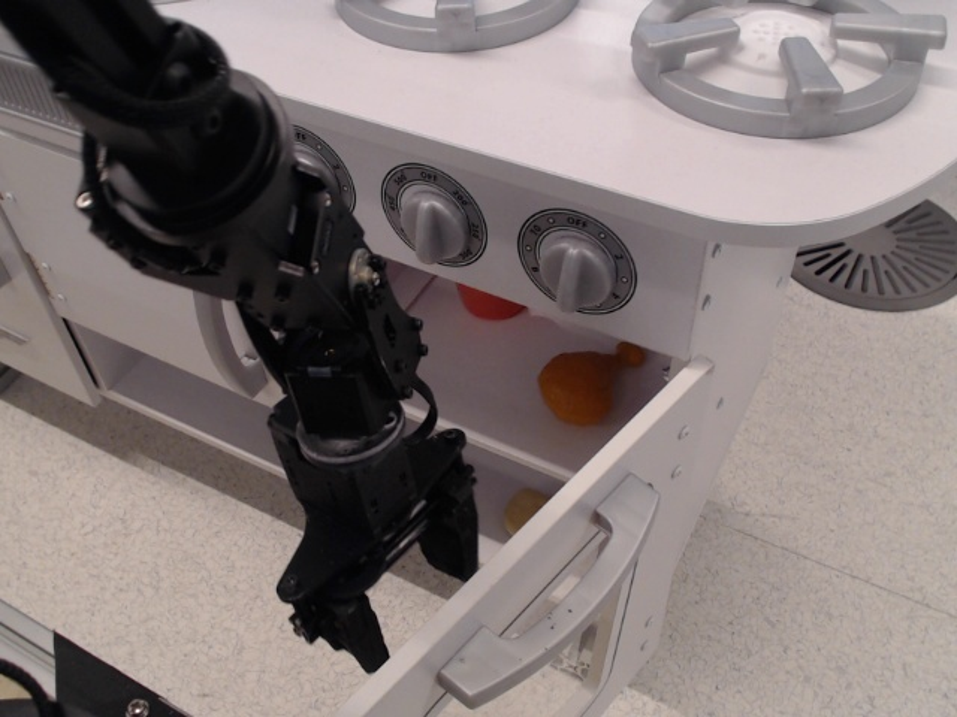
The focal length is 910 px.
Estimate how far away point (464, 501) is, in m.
0.39
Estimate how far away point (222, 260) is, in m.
0.25
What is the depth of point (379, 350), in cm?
29.9
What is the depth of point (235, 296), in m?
0.28
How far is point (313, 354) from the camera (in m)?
0.31
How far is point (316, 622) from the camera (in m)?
0.34
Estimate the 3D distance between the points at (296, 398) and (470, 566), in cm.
13.4
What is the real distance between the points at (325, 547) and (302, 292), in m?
0.12
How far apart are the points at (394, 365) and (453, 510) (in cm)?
9.2
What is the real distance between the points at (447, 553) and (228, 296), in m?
0.18
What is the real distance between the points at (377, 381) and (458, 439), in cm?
7.6
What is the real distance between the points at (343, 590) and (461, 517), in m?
0.06
